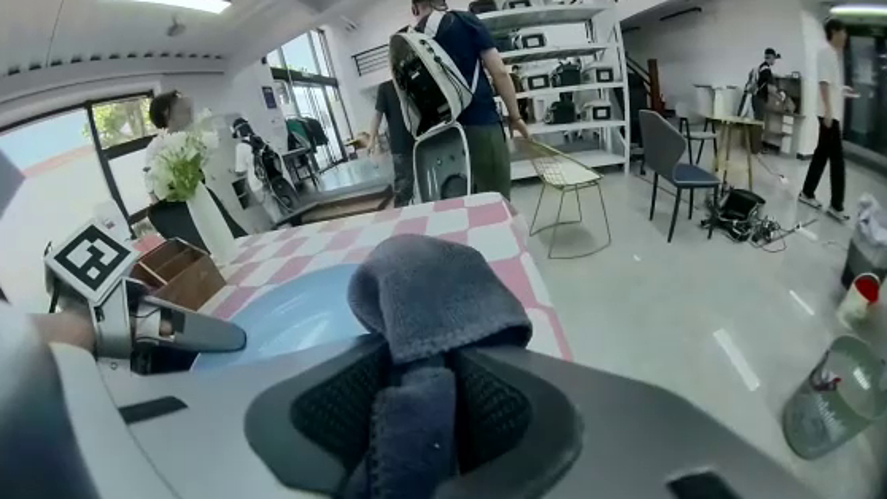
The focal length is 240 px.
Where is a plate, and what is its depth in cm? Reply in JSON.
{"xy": [291, 304], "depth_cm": 24.1}
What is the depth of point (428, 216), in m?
0.45
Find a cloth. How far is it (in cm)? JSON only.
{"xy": [426, 296], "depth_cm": 9.1}
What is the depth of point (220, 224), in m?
0.49
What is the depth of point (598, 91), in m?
2.15
